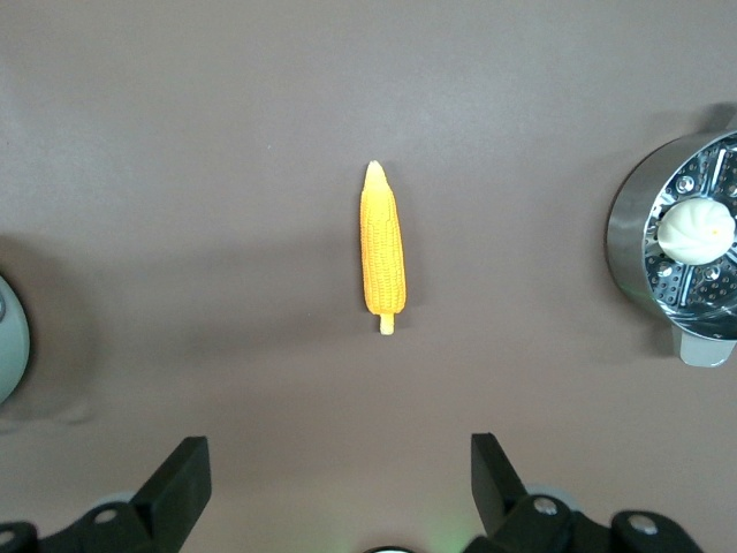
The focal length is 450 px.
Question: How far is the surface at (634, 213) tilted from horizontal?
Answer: 82 degrees

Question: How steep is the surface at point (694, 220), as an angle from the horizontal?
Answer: 31 degrees

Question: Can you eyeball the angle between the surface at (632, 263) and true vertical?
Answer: 8 degrees

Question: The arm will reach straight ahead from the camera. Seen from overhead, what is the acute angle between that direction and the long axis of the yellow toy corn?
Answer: 7 degrees

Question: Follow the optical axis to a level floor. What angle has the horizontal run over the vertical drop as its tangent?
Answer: 14 degrees

